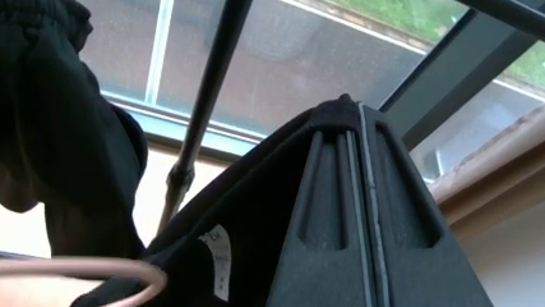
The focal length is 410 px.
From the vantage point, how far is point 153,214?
134.9cm

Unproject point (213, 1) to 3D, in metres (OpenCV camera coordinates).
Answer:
(-0.147, -0.384, 1.048)

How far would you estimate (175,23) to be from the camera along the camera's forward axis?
3.704ft

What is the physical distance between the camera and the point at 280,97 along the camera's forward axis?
134.6 cm

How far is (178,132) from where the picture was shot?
145.6 cm

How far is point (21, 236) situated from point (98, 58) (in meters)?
0.535

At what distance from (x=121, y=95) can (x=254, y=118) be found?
1.463ft

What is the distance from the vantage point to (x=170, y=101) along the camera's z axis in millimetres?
1441

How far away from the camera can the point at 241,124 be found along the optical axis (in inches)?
59.27

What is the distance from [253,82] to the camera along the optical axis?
1.287m

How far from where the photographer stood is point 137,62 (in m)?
1.282

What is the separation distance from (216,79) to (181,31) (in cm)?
89.4

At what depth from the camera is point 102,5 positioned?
43.55 inches

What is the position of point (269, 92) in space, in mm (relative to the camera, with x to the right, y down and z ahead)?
(-6, -196, 1324)

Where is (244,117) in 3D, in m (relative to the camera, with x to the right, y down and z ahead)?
(-0.094, -0.129, 1.455)
